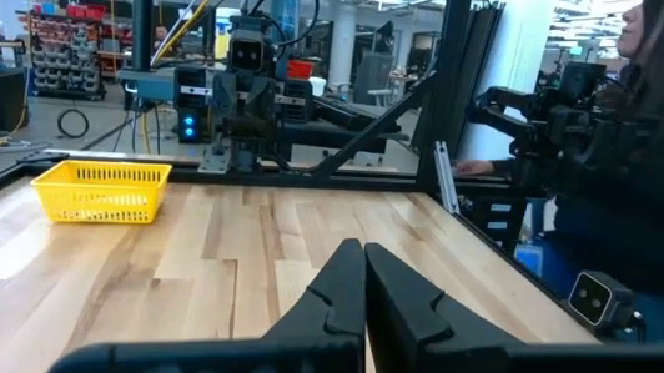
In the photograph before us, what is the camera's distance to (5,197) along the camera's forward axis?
0.409 meters

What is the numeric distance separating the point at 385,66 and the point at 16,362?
2.714 meters

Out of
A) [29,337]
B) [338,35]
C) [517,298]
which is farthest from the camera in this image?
[338,35]

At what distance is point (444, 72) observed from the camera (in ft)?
2.282

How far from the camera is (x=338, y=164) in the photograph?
1.858 ft

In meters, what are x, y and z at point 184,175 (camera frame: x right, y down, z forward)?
(-0.189, -0.014, 0.515)

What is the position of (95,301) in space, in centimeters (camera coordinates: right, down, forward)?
(-17.6, 8.5, 29.7)

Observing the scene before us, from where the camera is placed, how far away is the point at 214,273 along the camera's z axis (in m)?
0.342

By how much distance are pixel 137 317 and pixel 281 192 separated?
244 mm

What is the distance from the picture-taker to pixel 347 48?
112.27 inches

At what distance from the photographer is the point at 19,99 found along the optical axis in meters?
3.020

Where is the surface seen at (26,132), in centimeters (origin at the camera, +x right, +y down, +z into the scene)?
(-219.1, -38.6, 286.4)

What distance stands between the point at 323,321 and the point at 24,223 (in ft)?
1.384

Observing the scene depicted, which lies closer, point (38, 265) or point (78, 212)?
point (38, 265)

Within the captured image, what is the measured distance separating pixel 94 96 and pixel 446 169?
11.950 ft

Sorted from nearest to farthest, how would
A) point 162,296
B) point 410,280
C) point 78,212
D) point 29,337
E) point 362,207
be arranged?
1. point 410,280
2. point 29,337
3. point 162,296
4. point 78,212
5. point 362,207

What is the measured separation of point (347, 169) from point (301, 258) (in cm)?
23.6

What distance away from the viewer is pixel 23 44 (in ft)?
10.409

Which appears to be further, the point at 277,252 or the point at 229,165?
the point at 229,165

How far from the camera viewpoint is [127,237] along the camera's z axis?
37.3 centimetres

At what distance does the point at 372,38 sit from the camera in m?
2.850

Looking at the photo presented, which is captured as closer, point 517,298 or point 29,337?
point 29,337

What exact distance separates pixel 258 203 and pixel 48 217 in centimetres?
20.8
